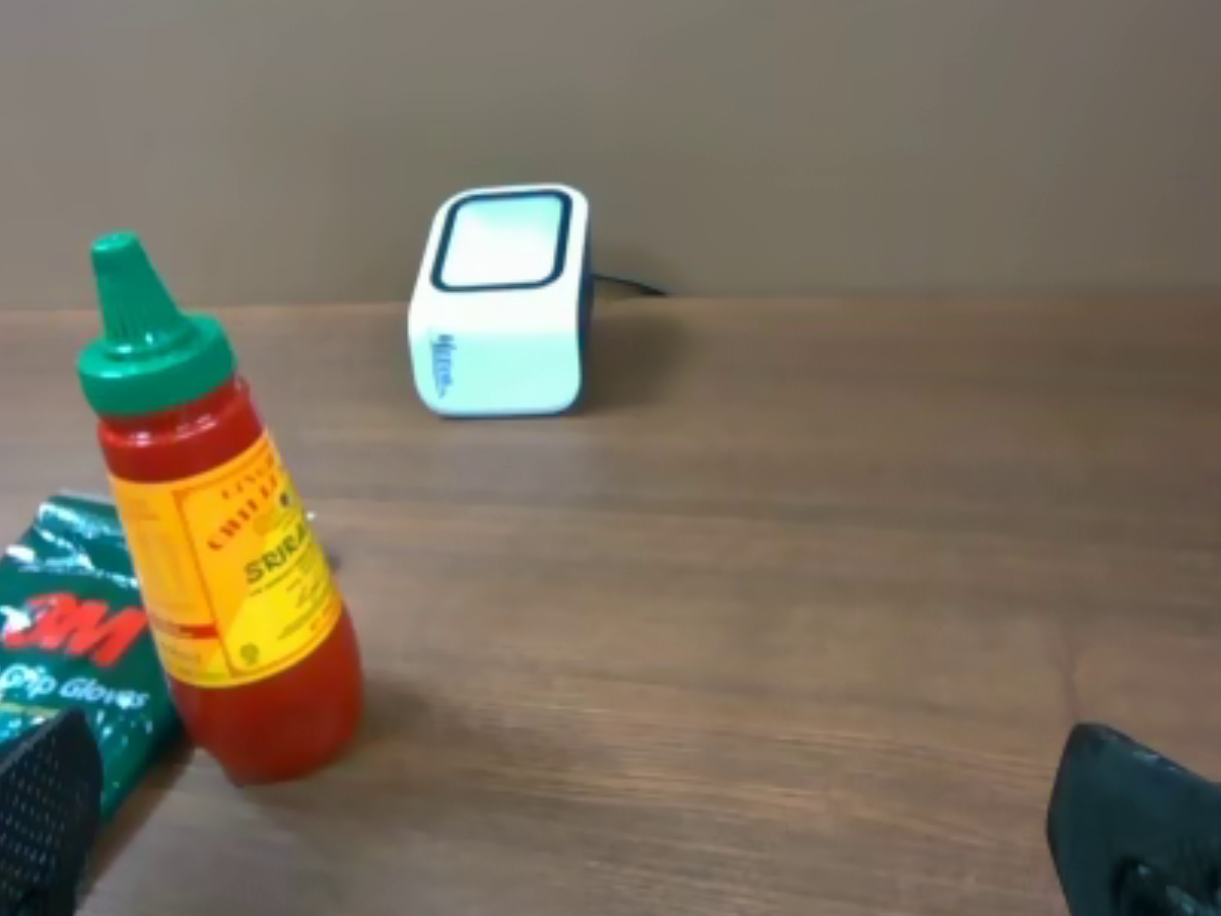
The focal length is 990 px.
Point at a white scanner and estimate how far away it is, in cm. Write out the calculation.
Location: (500, 305)
Endpoints: (412, 301), (589, 301)
Apparent size = 589 - 412 = 177 px
Real size: about 9.4 cm
Distance = focal length * real size / apparent size = 990 * 9.4 / 177 = 52.6 cm
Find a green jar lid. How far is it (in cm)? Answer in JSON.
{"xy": [153, 363], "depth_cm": 26.3}
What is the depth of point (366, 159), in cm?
63.4
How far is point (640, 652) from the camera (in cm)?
36.3
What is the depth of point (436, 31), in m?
0.58
